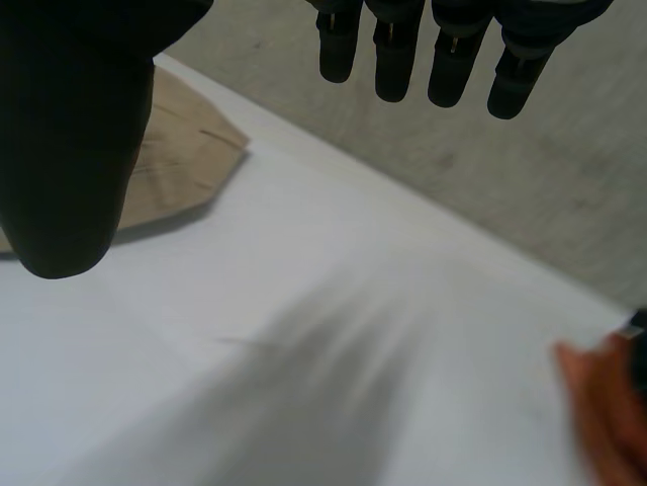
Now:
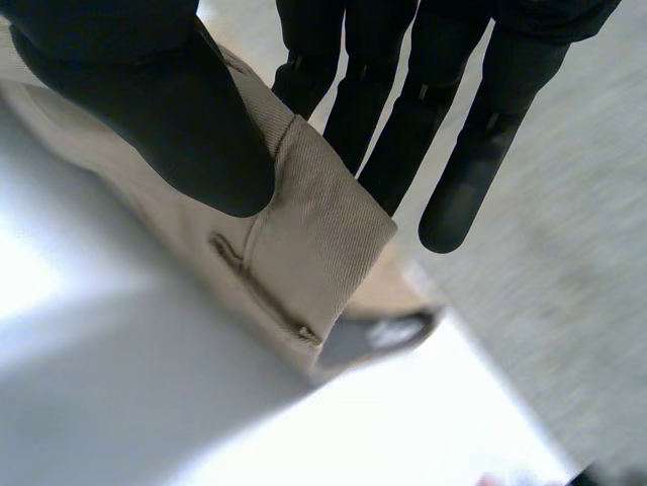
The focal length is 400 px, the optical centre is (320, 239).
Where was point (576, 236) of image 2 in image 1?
[578, 131]
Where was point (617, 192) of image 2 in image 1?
[598, 82]
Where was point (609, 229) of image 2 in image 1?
[603, 114]
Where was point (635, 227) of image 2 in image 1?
[625, 103]
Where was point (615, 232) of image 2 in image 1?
[610, 115]
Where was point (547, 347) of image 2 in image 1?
[591, 233]
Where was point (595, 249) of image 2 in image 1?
[599, 136]
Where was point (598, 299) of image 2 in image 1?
[619, 175]
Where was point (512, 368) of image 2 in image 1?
[568, 262]
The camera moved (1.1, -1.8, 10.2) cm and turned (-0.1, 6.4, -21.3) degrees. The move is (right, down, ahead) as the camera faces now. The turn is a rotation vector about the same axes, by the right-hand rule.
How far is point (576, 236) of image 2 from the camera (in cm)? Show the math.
Same point in image 1: (578, 131)
Lens distortion: small
Corrected for the turn = (578, 131) rotated by (0.1, -6.4, 21.3) degrees = (539, 224)
Parallax in x = 539 − 576 = -37 px
Pixels from centre = 539 − 320 = 219 px
Depth = (focal length × move right − pixels from centre × move ahead) ÷ parallax = (400 × 1.1 − 219 × 10.2) ÷ (-37) = (440 − 2233.8) ÷ (-37) = -1793.8 ÷ (-37) = 48.5 cm
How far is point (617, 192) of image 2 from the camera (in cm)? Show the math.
Same point in image 1: (598, 82)
Lens distortion: small
Corrected for the turn = (598, 82) rotated by (0.1, -6.4, 21.3) degrees = (571, 188)
Parallax in x = 571 − 617 = -46 px
Pixels from centre = 571 − 320 = 251 px
Depth = (focal length × move right − pixels from centre × move ahead) ÷ parallax = (400 × 1.1 − 251 × 10.2) ÷ (-46) = (440 − 2560.2) ÷ (-46) = -2120.2 ÷ (-46) = 46.1 cm
